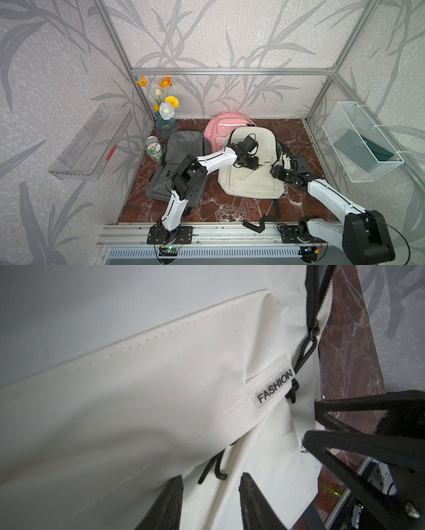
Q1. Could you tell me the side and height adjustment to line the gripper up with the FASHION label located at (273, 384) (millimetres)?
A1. That's 47 millimetres to the right and 45 millimetres up.

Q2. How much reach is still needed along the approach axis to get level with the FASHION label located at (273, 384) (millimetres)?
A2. 42 millimetres or so.

